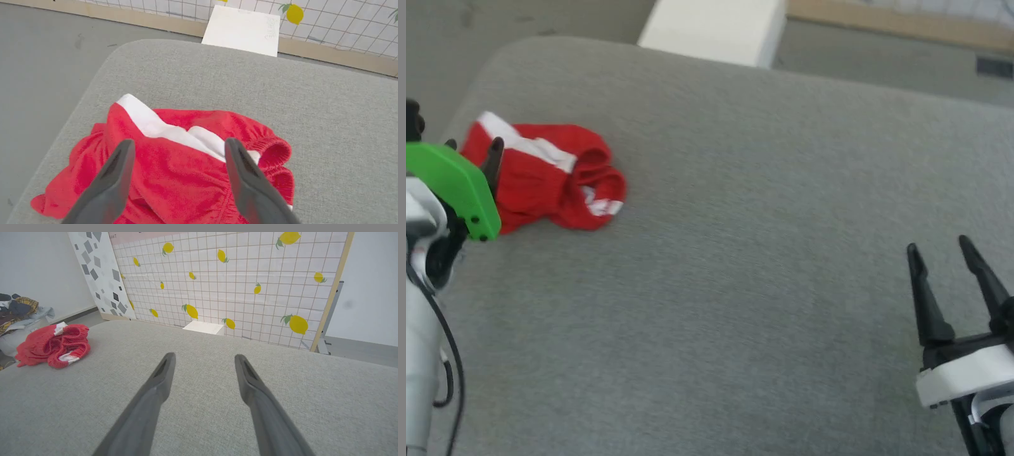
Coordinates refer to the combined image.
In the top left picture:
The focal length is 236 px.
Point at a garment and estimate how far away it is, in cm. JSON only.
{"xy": [172, 181], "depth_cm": 19.4}
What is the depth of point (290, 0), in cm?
71.2
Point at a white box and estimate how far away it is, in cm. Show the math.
Pixel: (240, 30)
Opposite edges: (208, 23), (278, 36)
Size in the image = √((278 − 208)² + (36 − 23)²) = 71 px
Physical size ≈ 21.7 cm
Depth = focal length × physical size / size in the image = 236 × 21.7 / 71 = 72.1 cm
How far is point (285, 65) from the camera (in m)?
0.352
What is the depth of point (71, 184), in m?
0.223
